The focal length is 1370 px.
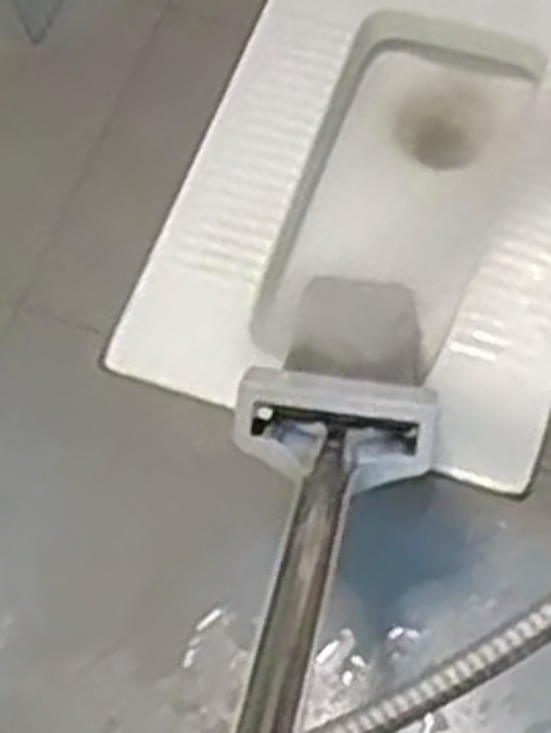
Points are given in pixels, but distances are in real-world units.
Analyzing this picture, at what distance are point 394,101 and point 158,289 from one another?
0.427m

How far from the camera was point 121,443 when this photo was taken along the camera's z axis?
1.383 meters

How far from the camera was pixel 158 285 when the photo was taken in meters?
1.464

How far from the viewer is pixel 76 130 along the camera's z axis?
60.71 inches

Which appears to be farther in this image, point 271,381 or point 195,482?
point 195,482

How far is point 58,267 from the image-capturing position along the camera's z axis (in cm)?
146.5

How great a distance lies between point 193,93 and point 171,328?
319mm

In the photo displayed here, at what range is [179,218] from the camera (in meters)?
1.521

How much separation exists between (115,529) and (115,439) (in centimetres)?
9.1

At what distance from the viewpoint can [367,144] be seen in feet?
4.971

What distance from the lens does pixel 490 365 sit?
138.6 centimetres

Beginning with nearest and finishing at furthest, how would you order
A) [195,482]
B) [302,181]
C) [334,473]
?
[334,473], [195,482], [302,181]

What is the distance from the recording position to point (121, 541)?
134.4 centimetres

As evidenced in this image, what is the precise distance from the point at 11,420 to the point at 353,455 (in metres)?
0.484

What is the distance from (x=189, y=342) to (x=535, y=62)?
518 millimetres

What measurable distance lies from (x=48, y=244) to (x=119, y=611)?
0.401 metres

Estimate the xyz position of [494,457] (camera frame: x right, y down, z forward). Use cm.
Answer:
(21.5, 8.9, 134.0)

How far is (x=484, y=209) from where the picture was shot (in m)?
1.514

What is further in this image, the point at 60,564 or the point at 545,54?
the point at 545,54

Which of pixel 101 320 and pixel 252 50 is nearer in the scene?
pixel 101 320

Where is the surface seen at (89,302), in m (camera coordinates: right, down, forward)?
(-0.195, -0.069, 1.458)

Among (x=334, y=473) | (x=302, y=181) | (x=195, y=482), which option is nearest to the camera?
(x=334, y=473)

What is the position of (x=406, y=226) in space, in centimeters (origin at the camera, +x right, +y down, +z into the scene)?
(14.6, -15.7, 151.7)
